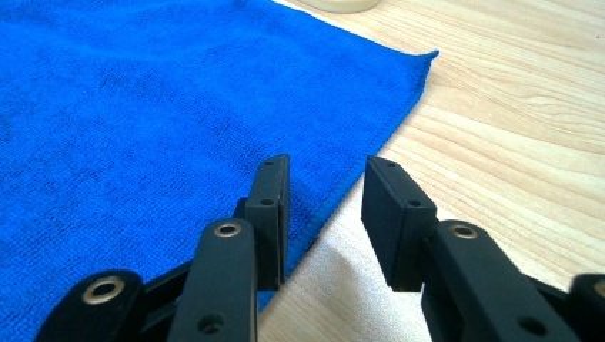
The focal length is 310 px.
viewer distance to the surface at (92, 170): 14.8 centimetres
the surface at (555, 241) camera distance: 13.1 centimetres
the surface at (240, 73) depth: 18.5 centimetres
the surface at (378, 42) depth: 21.1 centimetres
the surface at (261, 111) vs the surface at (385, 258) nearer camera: the surface at (385, 258)
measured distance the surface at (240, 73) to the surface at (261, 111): 3.4 centimetres
